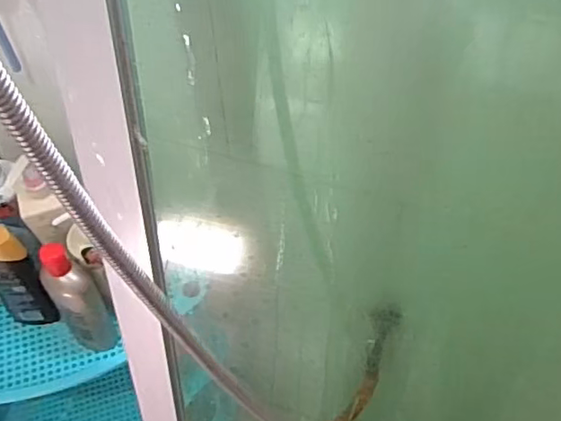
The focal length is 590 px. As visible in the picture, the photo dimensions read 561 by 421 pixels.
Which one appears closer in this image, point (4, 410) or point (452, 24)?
point (452, 24)

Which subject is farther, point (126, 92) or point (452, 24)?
point (452, 24)

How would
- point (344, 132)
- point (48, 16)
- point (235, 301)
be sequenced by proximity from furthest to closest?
point (235, 301)
point (344, 132)
point (48, 16)

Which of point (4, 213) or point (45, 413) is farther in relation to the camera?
point (45, 413)

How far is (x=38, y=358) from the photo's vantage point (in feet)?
2.959

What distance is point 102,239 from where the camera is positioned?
341 millimetres

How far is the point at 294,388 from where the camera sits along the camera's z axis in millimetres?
1476

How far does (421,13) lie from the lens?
0.814 m

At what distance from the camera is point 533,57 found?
79.8 centimetres

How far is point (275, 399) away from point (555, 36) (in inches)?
41.83

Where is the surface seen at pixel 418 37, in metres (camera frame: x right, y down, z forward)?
(0.200, -0.251, 0.852)

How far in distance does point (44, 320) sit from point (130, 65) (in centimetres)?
59.3

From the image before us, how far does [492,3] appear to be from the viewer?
2.452 ft

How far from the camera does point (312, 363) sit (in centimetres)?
146.0

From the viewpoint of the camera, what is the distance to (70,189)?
1.007 feet

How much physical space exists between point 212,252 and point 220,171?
1.120 meters

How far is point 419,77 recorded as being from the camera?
0.911 m

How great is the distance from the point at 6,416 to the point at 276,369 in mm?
644

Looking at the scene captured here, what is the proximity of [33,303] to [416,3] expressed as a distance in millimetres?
705

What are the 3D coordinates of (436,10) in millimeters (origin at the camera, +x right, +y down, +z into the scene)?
(212, -272, 800)

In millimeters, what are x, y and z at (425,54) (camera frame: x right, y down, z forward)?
(215, -231, 871)

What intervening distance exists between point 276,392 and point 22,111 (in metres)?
1.313

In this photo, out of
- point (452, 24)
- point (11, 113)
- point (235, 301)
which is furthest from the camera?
point (235, 301)
